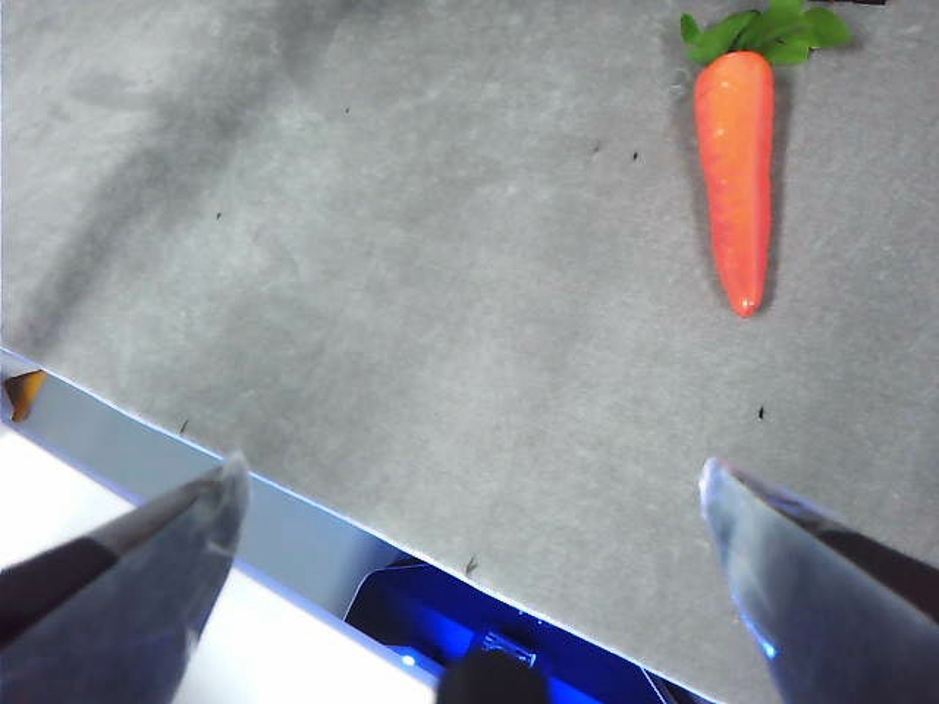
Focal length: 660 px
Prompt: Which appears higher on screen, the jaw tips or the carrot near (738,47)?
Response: The carrot near (738,47)

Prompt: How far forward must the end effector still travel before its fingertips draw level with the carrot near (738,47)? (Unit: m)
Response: 0.273 m

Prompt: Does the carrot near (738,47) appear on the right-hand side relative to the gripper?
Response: Yes

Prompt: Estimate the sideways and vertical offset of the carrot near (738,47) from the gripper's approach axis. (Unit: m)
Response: 0.138 m to the right, 0.095 m up

